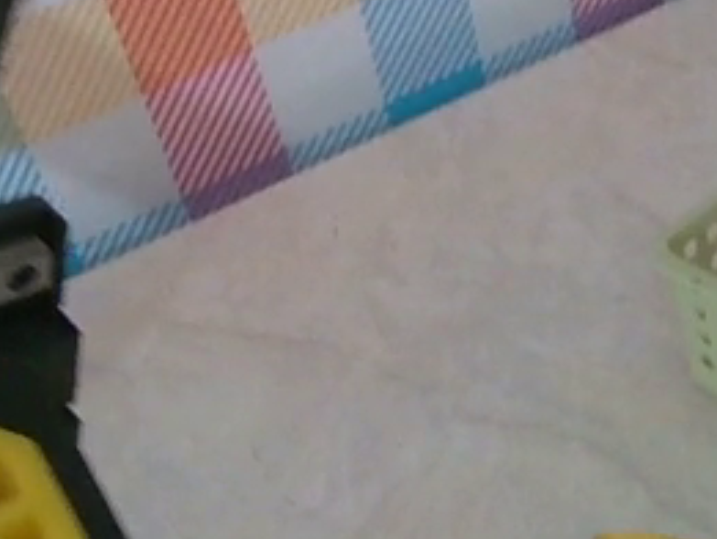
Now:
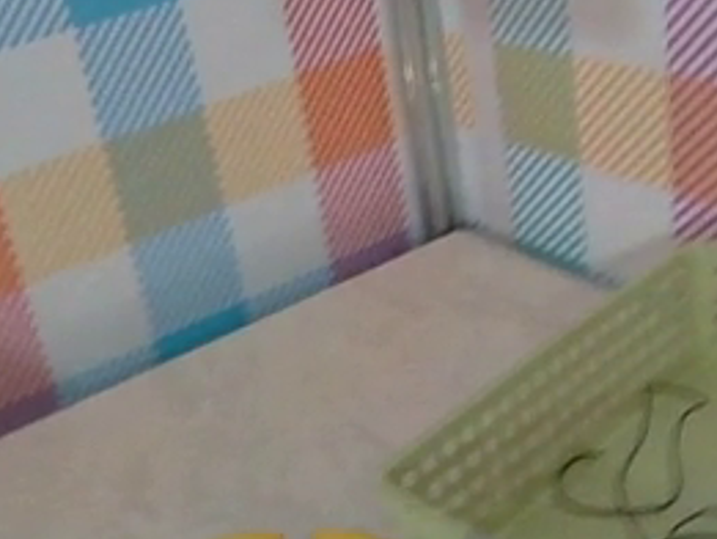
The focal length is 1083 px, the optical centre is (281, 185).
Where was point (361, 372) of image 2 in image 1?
[616, 134]
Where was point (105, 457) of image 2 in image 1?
[345, 222]
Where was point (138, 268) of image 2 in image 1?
[369, 27]
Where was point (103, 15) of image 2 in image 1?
out of view
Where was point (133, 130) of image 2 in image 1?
out of view
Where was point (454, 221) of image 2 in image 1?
out of view
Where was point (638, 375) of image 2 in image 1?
out of view
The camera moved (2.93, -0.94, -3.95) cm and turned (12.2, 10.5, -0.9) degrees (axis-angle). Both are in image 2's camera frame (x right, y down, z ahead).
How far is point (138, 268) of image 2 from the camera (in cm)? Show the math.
Same point in image 1: (369, 27)
Lens distortion: small
With the camera's turn undone = (369, 27) rotated by (-12.2, -10.5, 0.9) degrees = (170, 259)
Parallax in x = 170 − 138 = 32 px
Pixels from centre = 170 − 281 = -111 px
Depth = (focal length × move right − pixels from centre × move ahead) ÷ parallax = (1083 × 2.93 − (-111) × (-3.95)) ÷ 32 = (3173.19 − 438.45) ÷ 32 = 2734.74 ÷ 32 = 85.5 cm
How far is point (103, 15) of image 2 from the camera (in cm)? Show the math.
Same point in image 1: out of view, so can't triangulate
Estimated depth ≈ 78.9 cm
